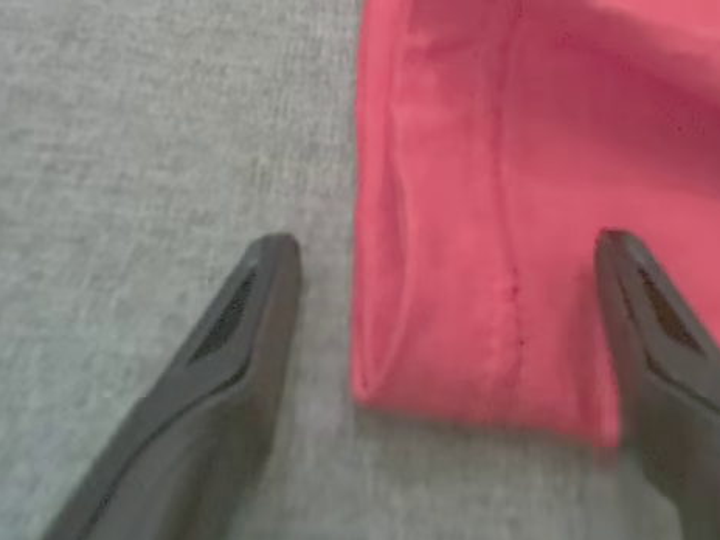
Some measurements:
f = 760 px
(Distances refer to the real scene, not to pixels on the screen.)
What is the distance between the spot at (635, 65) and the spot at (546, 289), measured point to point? 3.7 cm.
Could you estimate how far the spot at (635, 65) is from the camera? 10.7 cm.
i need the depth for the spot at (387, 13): 12.5 cm.
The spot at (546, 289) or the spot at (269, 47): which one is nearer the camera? The spot at (546, 289).
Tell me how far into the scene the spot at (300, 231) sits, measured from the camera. 10.8 cm.
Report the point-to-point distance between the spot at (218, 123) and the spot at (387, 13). 3.4 cm.
